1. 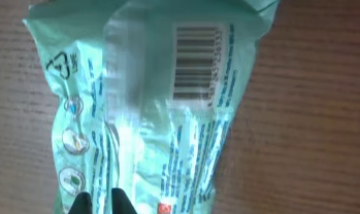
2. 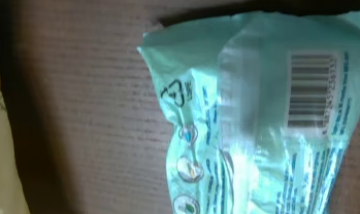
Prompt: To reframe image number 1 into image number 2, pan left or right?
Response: left

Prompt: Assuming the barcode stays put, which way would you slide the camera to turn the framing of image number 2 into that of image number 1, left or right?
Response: right

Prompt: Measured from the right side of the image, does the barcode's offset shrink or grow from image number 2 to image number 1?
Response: grow

